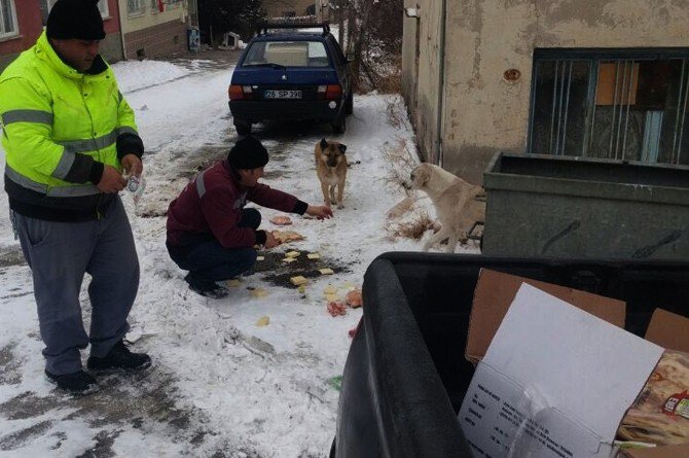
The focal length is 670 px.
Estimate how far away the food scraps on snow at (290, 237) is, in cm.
667.0
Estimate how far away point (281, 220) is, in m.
7.152
